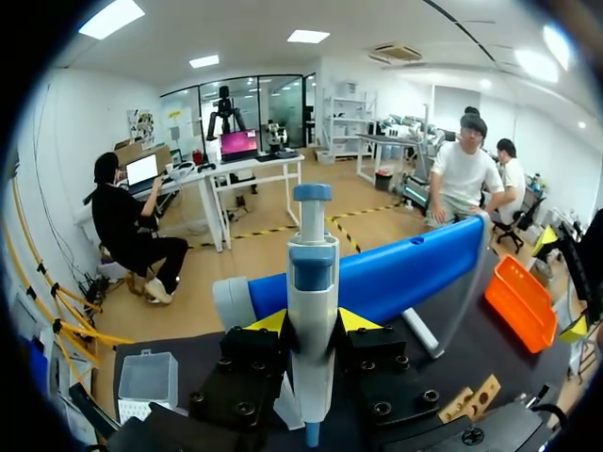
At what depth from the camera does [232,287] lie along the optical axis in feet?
0.334

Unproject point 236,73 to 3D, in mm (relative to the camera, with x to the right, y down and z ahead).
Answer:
(-1915, -4195, 3660)

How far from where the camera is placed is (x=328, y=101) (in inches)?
147.67

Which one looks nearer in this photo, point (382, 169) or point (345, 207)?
point (345, 207)

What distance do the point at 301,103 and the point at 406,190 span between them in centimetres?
413.7

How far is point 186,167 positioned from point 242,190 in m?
1.571

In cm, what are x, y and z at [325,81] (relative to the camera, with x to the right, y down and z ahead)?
(32.8, -343.0, 348.0)

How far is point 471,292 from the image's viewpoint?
0.209 metres

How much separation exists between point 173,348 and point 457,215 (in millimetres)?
1744

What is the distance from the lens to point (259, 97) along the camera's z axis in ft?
14.080

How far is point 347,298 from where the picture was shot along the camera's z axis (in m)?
0.130

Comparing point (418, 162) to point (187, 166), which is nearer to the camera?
point (187, 166)

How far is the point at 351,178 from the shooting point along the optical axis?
10.827ft

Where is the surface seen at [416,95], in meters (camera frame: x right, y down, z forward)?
(3.044, -4.015, 4.092)

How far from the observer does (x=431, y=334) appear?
1.010 feet

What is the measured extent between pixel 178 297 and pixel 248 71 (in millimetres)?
5390

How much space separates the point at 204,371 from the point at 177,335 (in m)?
1.084

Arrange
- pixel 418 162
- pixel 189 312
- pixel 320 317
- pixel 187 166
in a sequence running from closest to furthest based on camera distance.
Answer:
1. pixel 320 317
2. pixel 189 312
3. pixel 187 166
4. pixel 418 162

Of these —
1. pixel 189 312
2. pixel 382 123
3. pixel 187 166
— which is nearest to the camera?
pixel 189 312

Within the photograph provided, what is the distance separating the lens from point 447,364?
0.846ft

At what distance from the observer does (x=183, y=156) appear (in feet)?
14.250

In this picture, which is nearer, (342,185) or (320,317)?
(320,317)

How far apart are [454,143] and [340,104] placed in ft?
11.844
